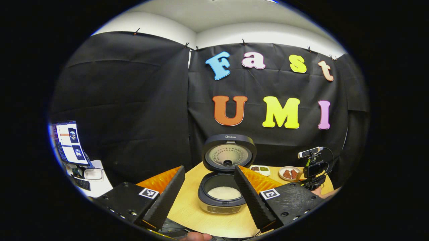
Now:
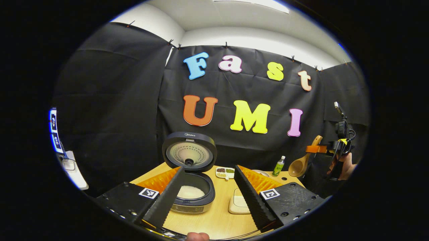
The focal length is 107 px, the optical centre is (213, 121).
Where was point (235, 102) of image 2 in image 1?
[264, 99]
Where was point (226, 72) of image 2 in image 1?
[250, 69]
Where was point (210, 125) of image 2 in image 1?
[242, 123]
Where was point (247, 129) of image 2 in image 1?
[279, 125]
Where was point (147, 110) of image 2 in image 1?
[177, 114]
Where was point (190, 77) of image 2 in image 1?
[216, 78]
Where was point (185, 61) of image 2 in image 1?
[207, 62]
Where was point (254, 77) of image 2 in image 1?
[279, 72]
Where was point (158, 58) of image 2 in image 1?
[179, 62]
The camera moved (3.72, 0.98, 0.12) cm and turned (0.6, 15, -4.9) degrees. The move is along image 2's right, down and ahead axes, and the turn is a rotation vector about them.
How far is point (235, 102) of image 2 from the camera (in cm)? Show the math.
In image 1: (264, 99)
Lens distortion: too large to triangulate
Depth ≈ 87.7 cm
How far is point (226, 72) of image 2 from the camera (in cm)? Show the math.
In image 1: (250, 69)
Lens distortion: too large to triangulate
Depth ≈ 87.9 cm
